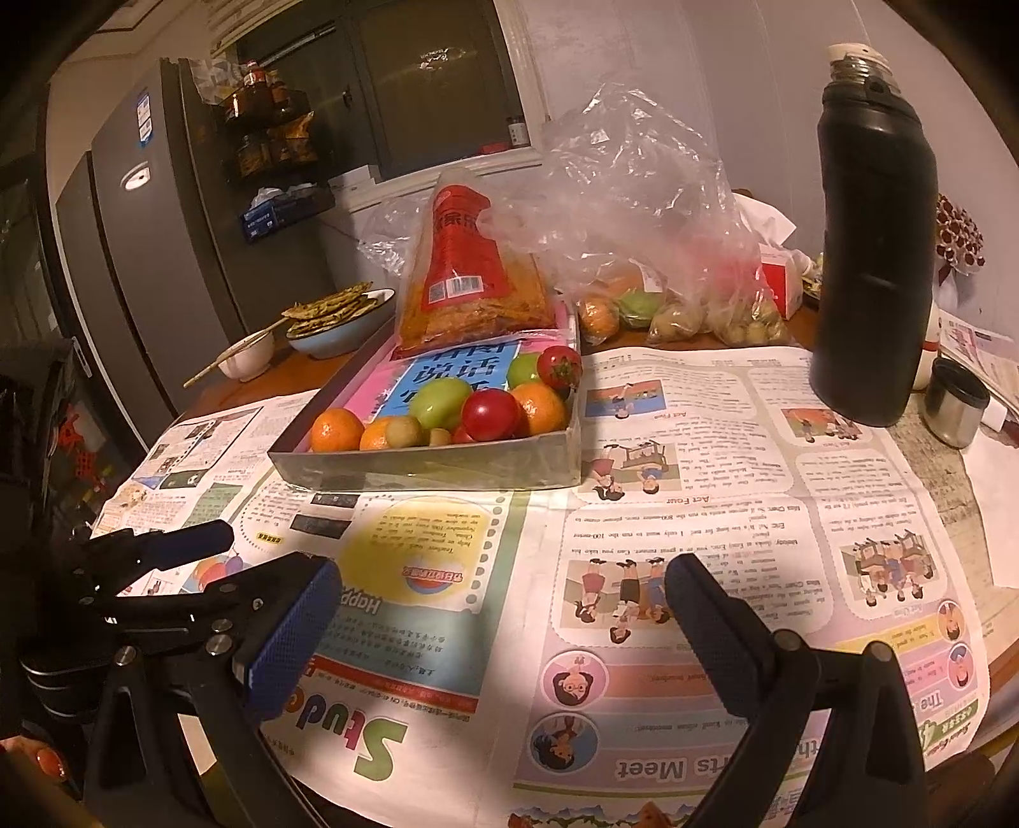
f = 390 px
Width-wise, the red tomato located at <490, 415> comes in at 3.3 cm.
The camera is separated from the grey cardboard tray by 21.4 cm.
